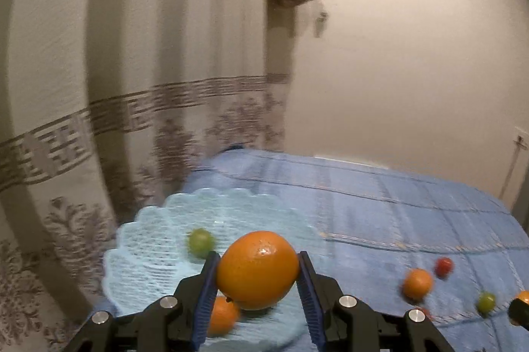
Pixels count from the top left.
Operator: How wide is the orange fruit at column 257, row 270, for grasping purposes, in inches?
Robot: 1.4
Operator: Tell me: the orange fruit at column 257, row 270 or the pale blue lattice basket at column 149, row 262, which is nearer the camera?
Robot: orange fruit
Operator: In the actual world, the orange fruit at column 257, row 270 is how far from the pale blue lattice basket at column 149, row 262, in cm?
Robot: 19.2
